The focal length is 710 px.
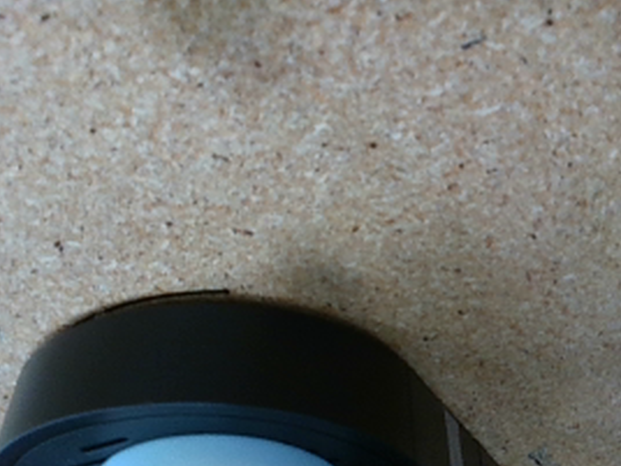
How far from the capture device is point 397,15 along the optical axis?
0.114m

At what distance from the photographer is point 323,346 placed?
167 millimetres

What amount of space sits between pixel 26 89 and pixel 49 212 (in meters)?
0.031

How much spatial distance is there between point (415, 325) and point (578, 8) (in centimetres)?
9.0

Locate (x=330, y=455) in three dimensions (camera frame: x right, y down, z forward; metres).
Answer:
(0.005, 0.052, 0.166)

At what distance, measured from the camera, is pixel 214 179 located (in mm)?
143

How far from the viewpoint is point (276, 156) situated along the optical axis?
0.137m

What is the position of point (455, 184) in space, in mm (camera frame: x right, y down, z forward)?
(29, -10, 141)

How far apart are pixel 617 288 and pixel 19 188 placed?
0.438ft

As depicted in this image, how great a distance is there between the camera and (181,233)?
6.09 inches

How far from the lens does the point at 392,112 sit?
0.129 m

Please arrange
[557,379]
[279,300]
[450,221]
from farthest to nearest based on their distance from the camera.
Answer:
[557,379], [279,300], [450,221]

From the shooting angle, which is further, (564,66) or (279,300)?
(279,300)

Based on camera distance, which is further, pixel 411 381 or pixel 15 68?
pixel 411 381

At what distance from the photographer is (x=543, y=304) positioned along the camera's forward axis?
170 millimetres

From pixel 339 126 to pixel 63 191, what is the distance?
5.8 cm

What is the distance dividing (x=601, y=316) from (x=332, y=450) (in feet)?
0.241

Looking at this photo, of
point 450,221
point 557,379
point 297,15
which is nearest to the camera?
point 297,15

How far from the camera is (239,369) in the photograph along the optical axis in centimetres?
15.6

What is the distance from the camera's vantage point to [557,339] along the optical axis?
181 mm

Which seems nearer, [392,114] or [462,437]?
[392,114]

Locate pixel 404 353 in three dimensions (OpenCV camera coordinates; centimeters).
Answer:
(2.5, 3.2, 18.7)

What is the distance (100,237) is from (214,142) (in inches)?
1.54
